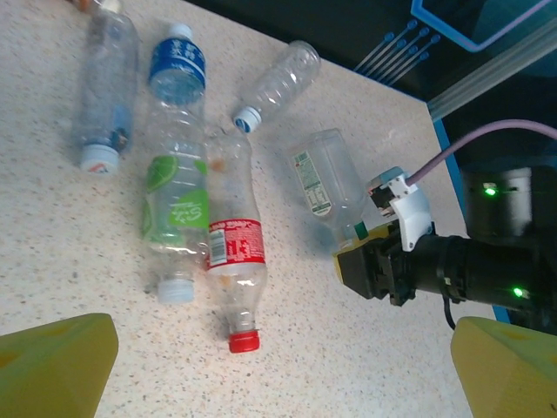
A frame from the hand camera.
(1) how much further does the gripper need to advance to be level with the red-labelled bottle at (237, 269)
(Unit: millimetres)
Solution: 197 mm.
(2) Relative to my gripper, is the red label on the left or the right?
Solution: Left.
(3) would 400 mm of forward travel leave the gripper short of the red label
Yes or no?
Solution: No.
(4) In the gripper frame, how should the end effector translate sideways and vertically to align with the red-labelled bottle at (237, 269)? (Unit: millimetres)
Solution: Left by 45 mm and down by 129 mm.
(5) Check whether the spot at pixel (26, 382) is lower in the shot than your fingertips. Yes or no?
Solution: Yes.
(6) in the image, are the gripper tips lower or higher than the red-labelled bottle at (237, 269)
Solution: Lower.
